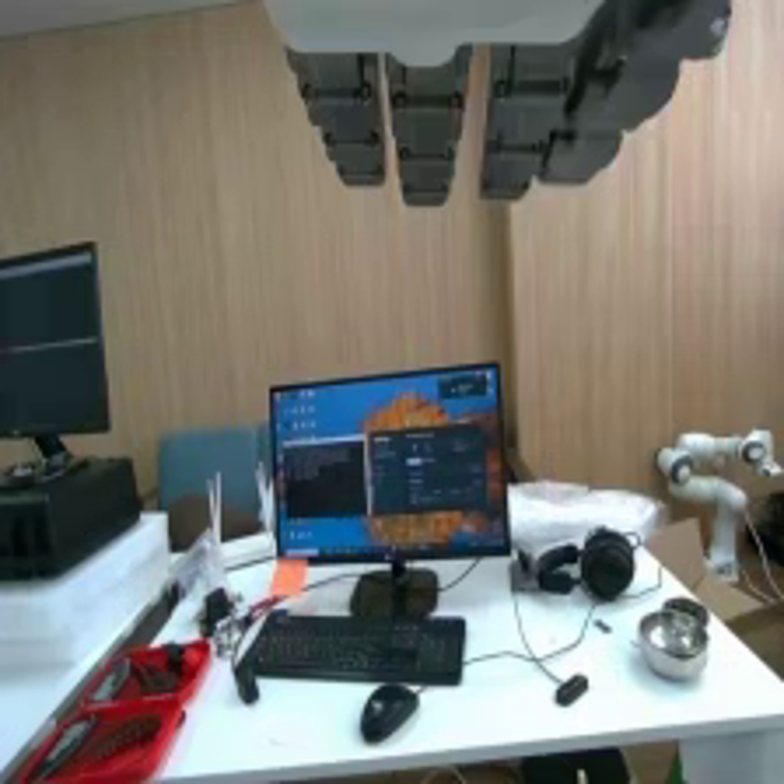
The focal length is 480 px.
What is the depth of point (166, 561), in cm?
136.5
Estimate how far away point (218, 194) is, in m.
2.705
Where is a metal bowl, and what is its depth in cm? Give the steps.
Position in the image: (673, 642)
Endpoints: (642, 644), (705, 644)
Span in pixels = 705 − 642 = 63 px
Real span ≈ 10.2 cm
Depth = focal length × real span ÷ span in pixels = 480 × 10.2 ÷ 63 = 77.7 cm
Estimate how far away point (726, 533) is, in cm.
243.8
